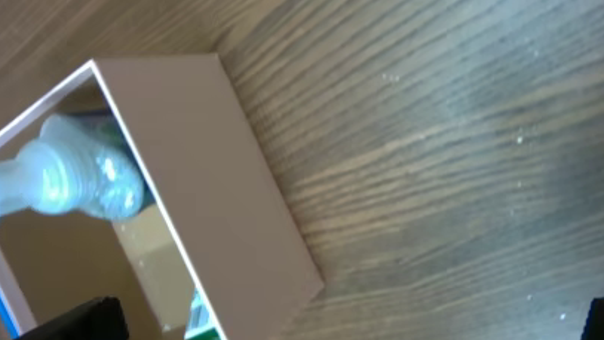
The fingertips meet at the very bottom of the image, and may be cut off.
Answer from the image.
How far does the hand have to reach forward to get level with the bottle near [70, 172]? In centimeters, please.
15.4 cm or so.
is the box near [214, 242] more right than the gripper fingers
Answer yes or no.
no
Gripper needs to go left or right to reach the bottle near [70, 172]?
Left.
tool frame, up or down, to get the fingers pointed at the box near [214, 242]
For pointing at the box near [214, 242], the required vertical shift in the tool frame is down.
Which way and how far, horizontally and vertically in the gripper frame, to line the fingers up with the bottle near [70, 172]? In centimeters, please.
You'd move 14.8 cm to the left and 4.6 cm down.
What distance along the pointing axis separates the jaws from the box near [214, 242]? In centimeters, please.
15.6 cm along the approach axis.
